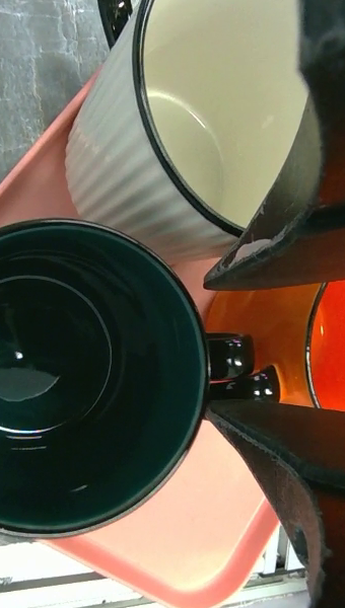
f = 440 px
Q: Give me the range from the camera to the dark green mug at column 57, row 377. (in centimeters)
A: It's about 16.1cm away.
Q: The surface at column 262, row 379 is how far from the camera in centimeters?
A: 15.1cm from the camera.
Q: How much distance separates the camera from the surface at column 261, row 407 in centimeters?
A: 12.1cm.
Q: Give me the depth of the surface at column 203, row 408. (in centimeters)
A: Maybe 12.6cm.
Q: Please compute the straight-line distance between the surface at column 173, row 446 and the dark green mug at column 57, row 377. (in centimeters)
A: Straight line: 5.9cm.
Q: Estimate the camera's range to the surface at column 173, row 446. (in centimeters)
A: 12.5cm.
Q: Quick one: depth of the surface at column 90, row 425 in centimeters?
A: The depth is 15.4cm.
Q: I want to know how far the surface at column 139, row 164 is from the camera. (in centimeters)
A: Somewhere near 13.1cm.
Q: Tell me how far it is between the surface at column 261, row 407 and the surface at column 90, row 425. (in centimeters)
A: Approximately 6.5cm.
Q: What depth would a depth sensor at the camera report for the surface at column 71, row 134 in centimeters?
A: I'd say 18.8cm.
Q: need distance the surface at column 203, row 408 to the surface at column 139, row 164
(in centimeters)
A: I get 7.4cm.
